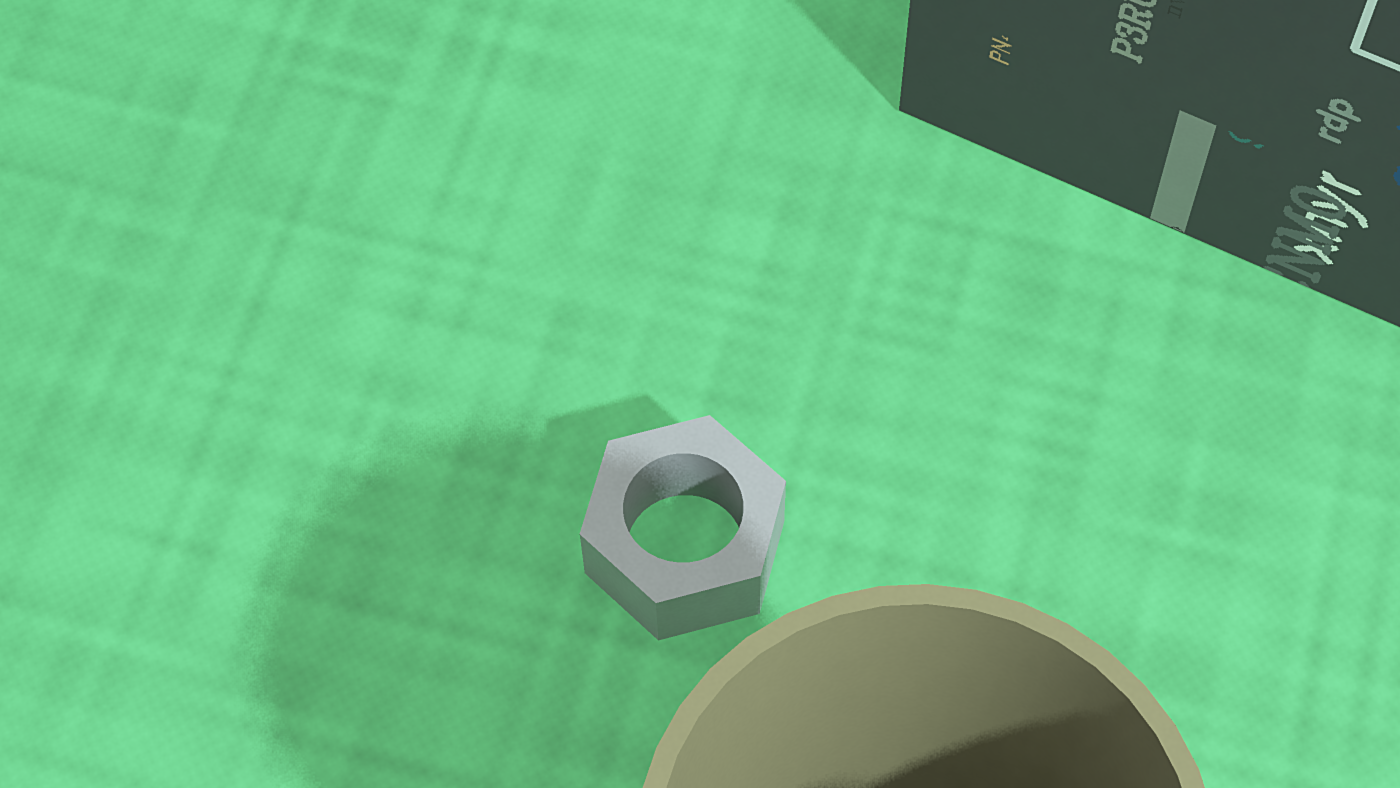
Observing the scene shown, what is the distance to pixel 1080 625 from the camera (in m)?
0.445

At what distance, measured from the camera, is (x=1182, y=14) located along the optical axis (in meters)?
0.428

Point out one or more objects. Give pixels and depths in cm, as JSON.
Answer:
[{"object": "nut", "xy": [677, 472], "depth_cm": 44.9}]

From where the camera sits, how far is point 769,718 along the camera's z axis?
360 millimetres

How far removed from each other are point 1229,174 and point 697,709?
0.173 metres

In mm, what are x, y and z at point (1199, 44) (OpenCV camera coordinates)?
(85, -60, 432)

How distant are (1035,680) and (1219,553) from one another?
0.352ft

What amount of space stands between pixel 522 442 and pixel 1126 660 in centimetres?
11.5

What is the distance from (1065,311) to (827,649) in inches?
5.57

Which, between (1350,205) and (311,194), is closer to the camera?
(1350,205)

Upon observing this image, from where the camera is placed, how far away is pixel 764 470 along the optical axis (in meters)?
0.440

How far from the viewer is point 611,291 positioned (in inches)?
18.80

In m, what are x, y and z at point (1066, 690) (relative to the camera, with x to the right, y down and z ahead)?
(0.051, 0.041, 0.351)

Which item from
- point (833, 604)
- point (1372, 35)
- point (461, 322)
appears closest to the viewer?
point (833, 604)

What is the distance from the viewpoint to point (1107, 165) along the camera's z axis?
475 millimetres

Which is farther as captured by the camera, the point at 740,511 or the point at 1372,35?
the point at 740,511

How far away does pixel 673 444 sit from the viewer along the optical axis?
44.3cm

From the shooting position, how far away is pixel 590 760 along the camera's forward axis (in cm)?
43.4
